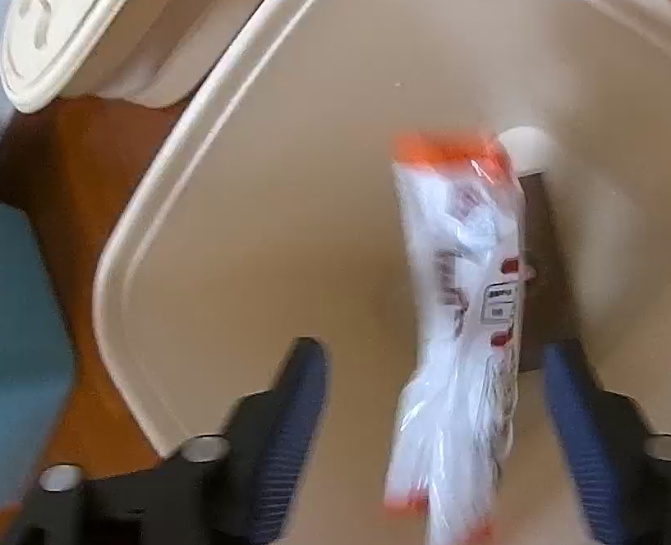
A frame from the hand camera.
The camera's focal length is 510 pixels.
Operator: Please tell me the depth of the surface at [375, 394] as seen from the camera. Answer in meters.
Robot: 0.296 metres.
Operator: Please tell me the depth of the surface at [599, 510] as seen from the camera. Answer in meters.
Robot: 0.070 metres.
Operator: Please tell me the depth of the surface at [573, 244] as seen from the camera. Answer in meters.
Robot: 0.318 metres.
